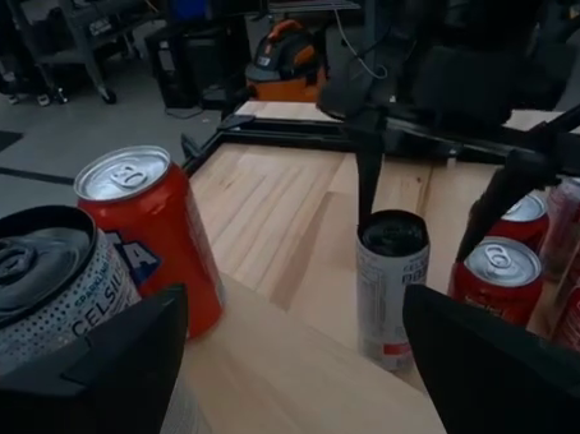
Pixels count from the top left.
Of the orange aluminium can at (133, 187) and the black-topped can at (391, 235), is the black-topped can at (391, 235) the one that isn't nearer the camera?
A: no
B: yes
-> B
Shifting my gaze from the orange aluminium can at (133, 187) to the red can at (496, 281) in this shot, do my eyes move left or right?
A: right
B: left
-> A
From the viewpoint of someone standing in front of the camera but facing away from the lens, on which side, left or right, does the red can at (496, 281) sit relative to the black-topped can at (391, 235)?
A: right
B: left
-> A
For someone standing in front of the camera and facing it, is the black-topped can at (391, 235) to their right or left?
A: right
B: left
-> B
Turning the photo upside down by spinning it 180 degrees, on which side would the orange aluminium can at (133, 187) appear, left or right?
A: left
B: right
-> B
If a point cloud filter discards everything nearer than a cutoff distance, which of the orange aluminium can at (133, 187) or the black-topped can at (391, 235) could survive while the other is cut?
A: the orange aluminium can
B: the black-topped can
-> B
